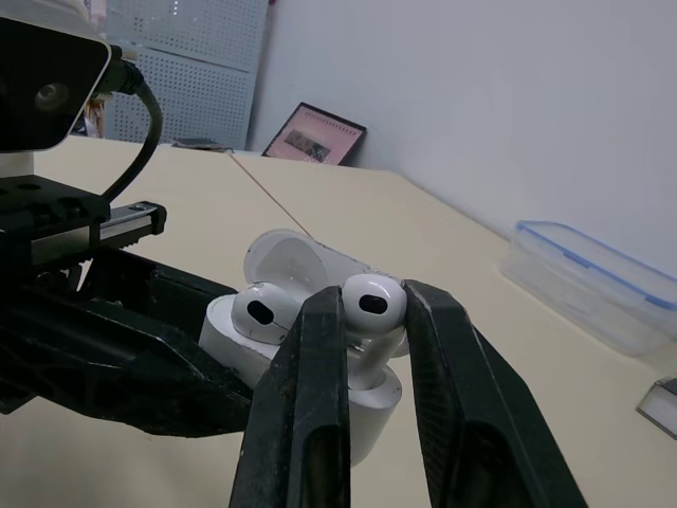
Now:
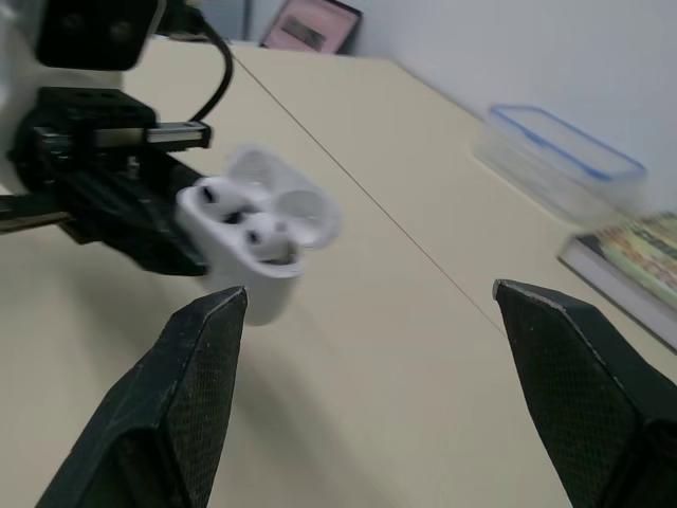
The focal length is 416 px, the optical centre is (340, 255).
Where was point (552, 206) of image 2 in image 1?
[604, 337]
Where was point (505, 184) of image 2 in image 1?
[543, 309]
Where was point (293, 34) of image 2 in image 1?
[296, 146]
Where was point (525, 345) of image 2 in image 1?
on the gripper
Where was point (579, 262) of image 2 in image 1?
[669, 418]
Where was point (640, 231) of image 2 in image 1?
out of view
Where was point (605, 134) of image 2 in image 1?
[640, 254]
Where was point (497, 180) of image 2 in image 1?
[534, 304]
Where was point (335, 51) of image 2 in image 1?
[339, 163]
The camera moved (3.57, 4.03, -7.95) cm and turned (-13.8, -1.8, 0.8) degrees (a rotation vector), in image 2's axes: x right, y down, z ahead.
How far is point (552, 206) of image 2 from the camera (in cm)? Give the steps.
Same point in image 1: (604, 337)
Lens distortion: small
Corrected for the turn = (604, 337) rotated by (13.8, 1.8, -0.8) degrees = (618, 233)
Shift in x = 618 - 552 = 66 px
Pixels from centre = 618 - 340 = 278 px
Depth = (focal length * move right - pixels from centre * move ahead) / shift = (416 * 3.57 - 278 * (-7.95)) / 66 = (1485.12 - (-2210.1)) / 66 = 3695.22 / 66 = 56.0 cm
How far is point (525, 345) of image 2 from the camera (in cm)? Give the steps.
Same point in image 1: it moves with the camera, so can't triangulate
Depth by eye ≈ 8.8 cm
